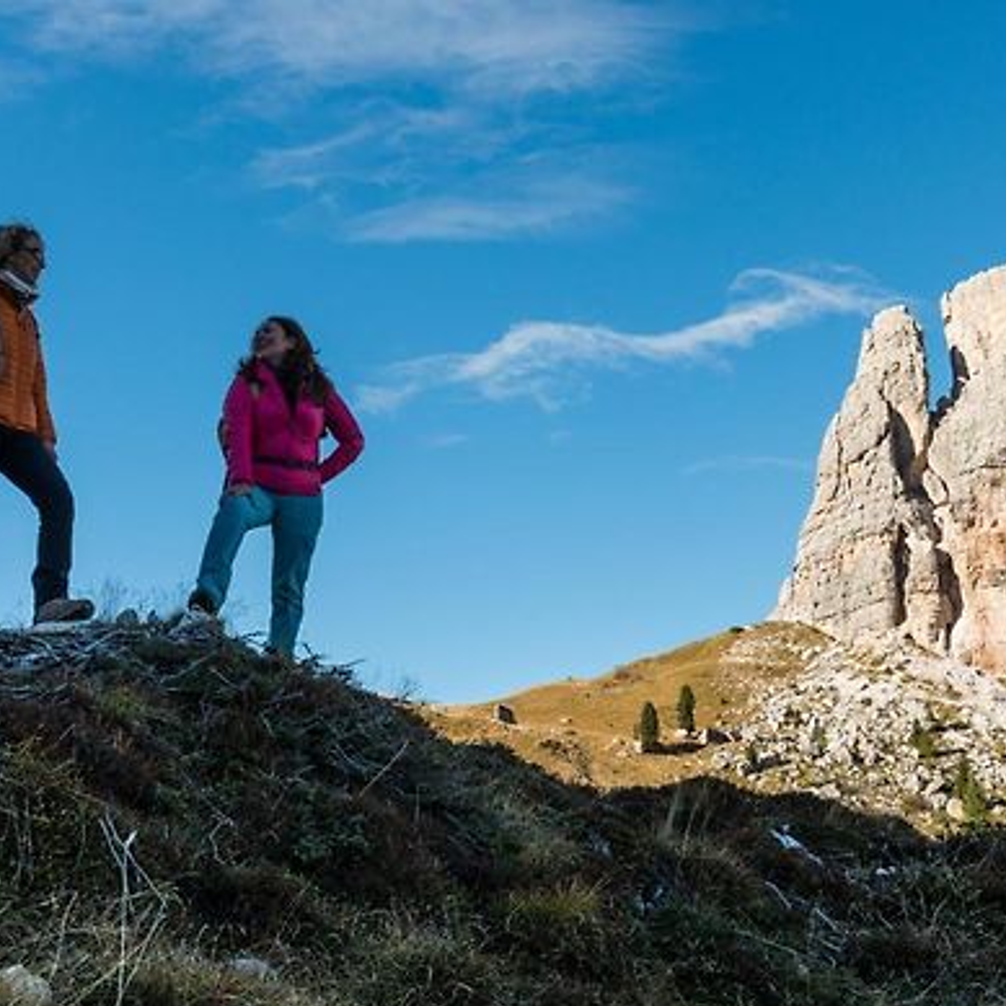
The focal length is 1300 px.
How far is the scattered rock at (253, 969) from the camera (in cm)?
493.0
